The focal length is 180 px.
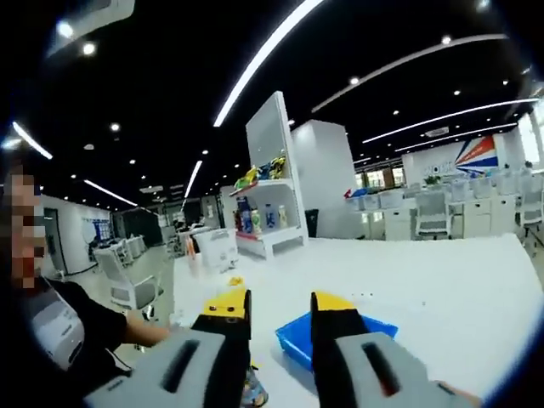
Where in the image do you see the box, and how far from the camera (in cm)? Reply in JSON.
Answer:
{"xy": [299, 342], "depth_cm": 36.0}

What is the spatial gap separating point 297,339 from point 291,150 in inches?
51.11

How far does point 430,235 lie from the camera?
5.268ft

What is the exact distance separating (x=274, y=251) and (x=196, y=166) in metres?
4.44

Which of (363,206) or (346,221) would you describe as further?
(346,221)

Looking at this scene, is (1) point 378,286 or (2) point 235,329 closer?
(2) point 235,329

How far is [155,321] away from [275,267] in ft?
5.99

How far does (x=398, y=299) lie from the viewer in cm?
41.3

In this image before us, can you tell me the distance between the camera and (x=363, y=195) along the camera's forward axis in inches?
102.92

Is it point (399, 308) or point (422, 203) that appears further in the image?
point (422, 203)

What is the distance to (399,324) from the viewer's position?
308 millimetres

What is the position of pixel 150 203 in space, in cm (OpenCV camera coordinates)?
(-526.7, -4.2, 584.8)

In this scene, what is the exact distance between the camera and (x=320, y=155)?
305.6 cm

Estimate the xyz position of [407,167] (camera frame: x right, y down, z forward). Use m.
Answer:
(5.463, -1.627, 6.230)

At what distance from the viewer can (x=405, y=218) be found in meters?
1.94

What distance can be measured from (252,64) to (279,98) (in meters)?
0.60

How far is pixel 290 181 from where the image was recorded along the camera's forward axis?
1.37 m

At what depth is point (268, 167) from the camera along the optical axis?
1353 mm
